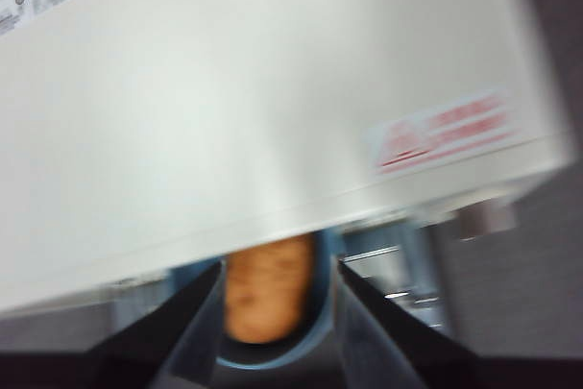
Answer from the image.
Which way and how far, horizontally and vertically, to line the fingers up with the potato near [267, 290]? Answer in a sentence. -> 10 mm left and 85 mm down should do it.
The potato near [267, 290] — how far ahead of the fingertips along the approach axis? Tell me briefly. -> Approx. 113 mm.
